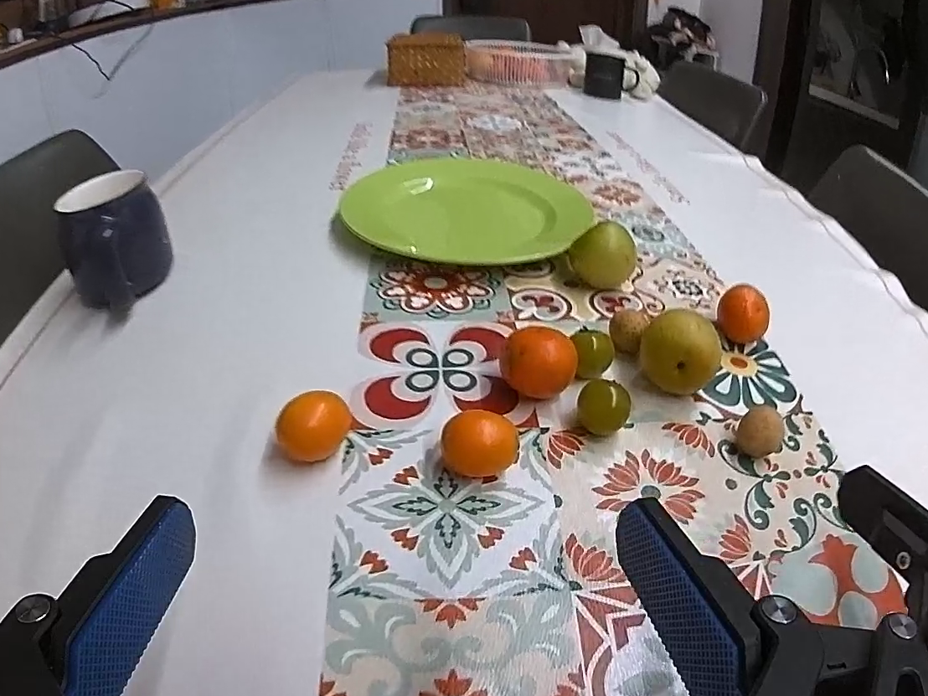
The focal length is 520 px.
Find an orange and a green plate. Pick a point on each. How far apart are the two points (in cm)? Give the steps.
Orange: pixel (538, 362), depth: about 25.3 cm
Green plate: pixel (451, 210), depth: about 44.6 cm
Gap in the image plane: about 13.5 cm
Depth gap = 44.6 - 25.3 = 19.3 cm
Total distance = sqrt(gap in the image plane^2 + depth gap^2) = sqrt(13.5^2 + 19.3^2) = 23.6 cm
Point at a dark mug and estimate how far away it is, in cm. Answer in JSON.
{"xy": [110, 218], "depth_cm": 31.4}
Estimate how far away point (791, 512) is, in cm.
20.3
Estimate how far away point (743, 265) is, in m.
0.390
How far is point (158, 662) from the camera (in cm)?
16.3
